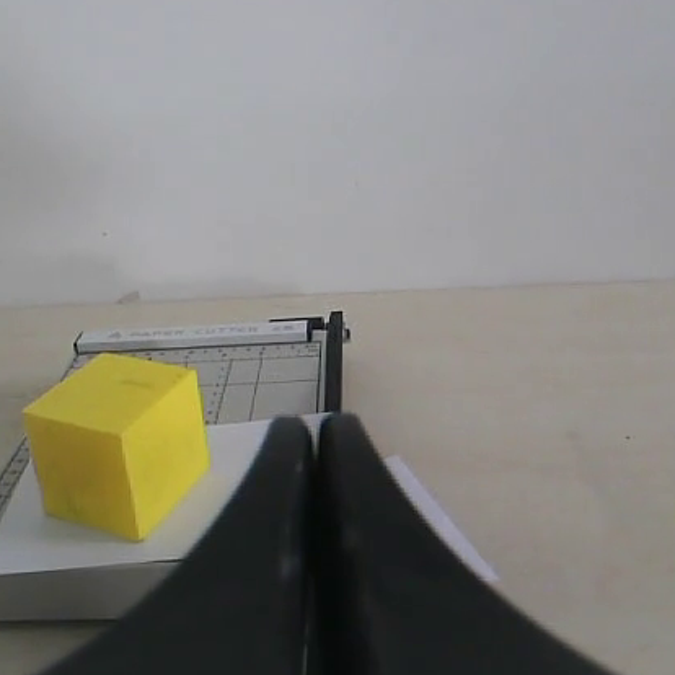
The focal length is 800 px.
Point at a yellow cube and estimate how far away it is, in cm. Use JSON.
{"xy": [116, 434], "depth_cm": 36.4}
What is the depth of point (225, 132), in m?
0.652
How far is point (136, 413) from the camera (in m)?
0.378
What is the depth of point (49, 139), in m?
0.665
